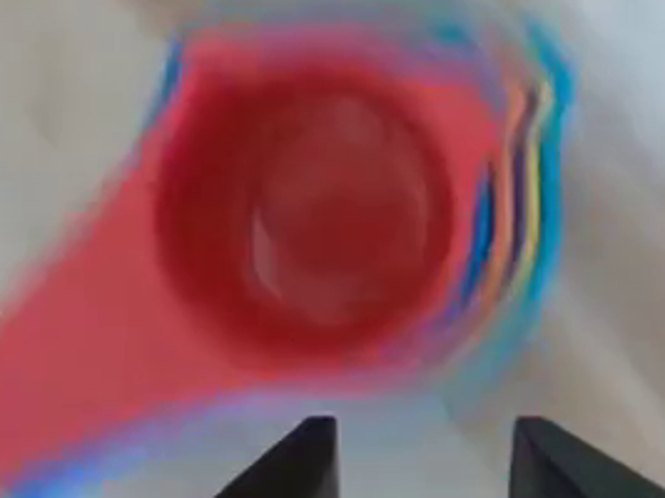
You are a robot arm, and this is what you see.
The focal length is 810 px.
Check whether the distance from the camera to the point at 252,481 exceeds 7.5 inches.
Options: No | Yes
No
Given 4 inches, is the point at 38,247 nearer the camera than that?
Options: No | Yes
No
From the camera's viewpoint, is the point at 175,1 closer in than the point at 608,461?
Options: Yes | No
No
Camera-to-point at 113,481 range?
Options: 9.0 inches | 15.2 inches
9.0 inches
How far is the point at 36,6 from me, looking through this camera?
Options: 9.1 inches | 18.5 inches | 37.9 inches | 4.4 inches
9.1 inches
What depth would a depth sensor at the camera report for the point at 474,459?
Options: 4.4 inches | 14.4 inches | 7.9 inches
7.9 inches
